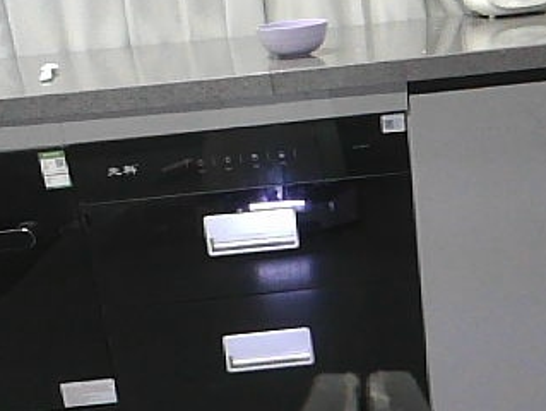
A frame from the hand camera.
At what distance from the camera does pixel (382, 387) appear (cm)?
Its depth is about 11.1cm.

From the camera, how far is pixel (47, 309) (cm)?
It's about 160.3cm away.

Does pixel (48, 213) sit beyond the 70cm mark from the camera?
yes

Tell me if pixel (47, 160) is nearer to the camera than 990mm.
no

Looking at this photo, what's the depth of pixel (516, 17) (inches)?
70.9in, roughly.

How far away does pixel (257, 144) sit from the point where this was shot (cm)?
That's 146.5cm.

